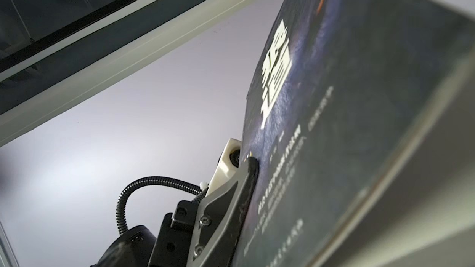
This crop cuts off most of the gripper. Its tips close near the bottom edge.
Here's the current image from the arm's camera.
The book @ 400,45 — left of the gripper or not?
No.
Work out how far the book @ 400,45 is from the camera's viewpoint. [centimeters] A rough figure will do. Leave out the unit.
5
